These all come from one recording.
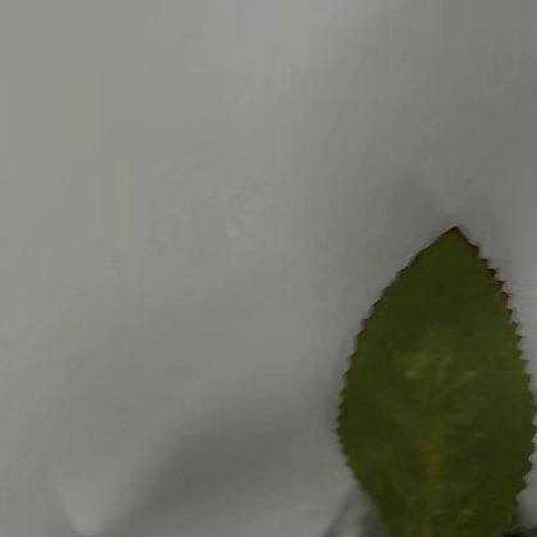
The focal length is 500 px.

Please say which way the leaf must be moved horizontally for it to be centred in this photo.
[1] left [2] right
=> [1]
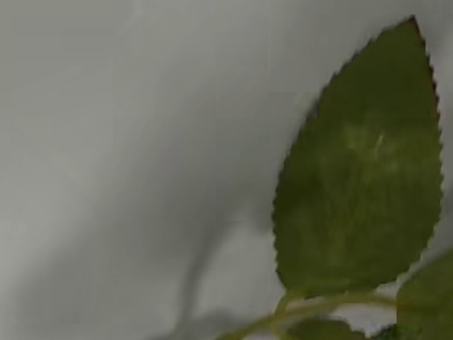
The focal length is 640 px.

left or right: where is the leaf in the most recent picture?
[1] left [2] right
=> [2]
